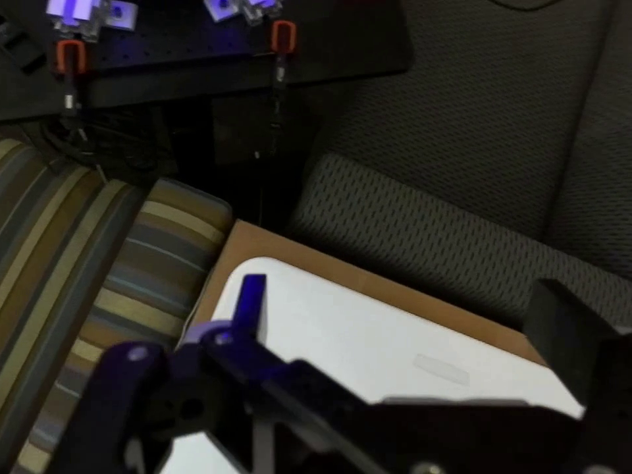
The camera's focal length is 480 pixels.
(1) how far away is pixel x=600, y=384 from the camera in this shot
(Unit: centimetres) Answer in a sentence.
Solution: Seen from the camera, pixel x=600, y=384 lies at a depth of 9.5 cm.
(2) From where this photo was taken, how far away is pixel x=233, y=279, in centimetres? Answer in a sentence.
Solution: Pixel x=233, y=279 sits 61.9 cm from the camera.
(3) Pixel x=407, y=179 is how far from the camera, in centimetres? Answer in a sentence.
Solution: Along the camera's viewing axis, pixel x=407, y=179 is 94.6 cm out.
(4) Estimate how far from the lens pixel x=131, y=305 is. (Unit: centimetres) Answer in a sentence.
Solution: Pixel x=131, y=305 is at a depth of 64.0 cm.
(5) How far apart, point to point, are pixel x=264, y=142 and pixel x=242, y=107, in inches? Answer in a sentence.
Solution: Pixel x=242, y=107 lies at a distance from pixel x=264, y=142 of about 4.9 in.
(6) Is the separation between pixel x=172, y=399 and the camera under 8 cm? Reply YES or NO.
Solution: NO.
